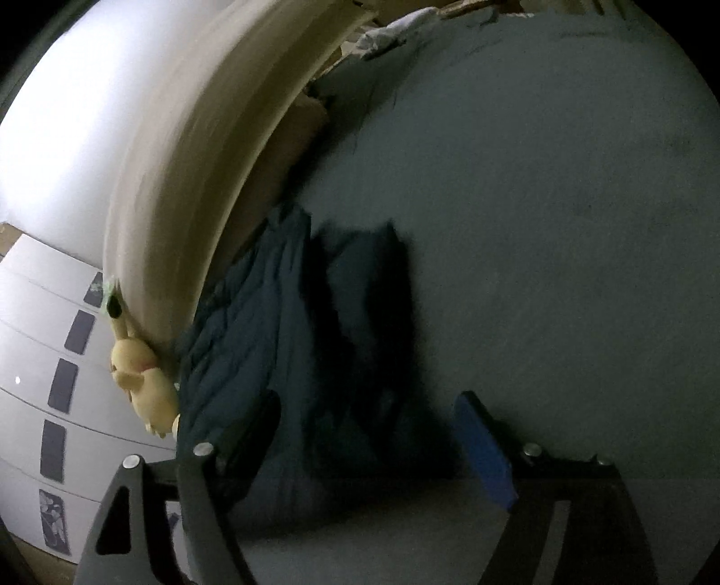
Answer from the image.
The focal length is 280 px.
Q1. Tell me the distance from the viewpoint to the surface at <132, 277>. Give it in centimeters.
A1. Approximately 51 centimeters.

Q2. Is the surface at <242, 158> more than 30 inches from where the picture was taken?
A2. No.

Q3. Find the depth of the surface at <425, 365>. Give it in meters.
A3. Depth: 0.19 meters.

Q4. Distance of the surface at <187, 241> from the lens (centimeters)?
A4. That's 45 centimeters.

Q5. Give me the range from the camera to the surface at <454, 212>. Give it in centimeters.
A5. Approximately 22 centimeters.

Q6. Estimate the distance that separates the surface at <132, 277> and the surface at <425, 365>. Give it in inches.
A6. That's roughly 28 inches.

